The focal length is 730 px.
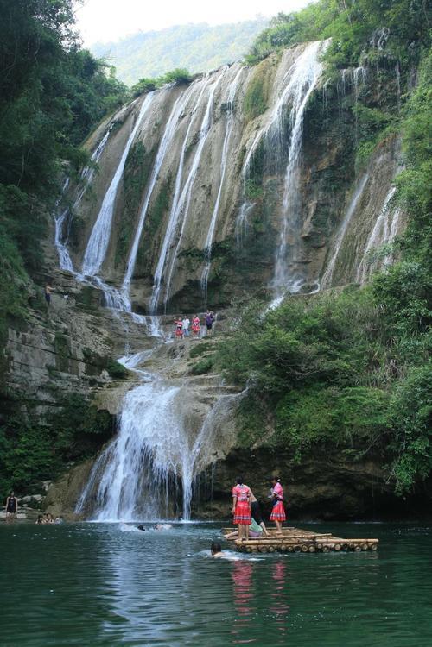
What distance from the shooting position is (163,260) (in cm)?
3572

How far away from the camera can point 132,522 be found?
19.9 meters

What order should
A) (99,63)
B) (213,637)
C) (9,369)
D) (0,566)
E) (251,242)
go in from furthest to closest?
1. (99,63)
2. (251,242)
3. (9,369)
4. (0,566)
5. (213,637)

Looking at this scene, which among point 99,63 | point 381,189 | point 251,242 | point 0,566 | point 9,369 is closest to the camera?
point 0,566

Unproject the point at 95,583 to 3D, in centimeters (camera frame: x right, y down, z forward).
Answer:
(-152, 329, 926)

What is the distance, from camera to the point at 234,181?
34.4 m

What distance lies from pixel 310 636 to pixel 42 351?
18.7 metres

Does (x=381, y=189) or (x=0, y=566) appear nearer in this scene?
(x=0, y=566)

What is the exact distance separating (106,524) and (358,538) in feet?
24.5

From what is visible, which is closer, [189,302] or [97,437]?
[97,437]

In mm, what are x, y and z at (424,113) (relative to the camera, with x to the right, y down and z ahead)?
(6654, -6709, 23406)

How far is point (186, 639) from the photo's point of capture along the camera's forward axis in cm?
629

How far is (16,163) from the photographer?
28.4 meters

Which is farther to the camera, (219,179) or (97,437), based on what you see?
(219,179)

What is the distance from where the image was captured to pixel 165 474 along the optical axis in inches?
819

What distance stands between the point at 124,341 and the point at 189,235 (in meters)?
7.32

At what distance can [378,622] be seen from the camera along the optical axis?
6.95 meters

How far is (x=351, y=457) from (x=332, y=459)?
1.67ft

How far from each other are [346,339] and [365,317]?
39.1 inches

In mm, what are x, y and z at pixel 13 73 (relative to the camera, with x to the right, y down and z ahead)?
(-6414, -7918, 23234)

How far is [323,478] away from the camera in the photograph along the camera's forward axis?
62.0ft

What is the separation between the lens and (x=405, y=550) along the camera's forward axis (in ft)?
41.7

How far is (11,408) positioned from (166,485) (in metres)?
6.02
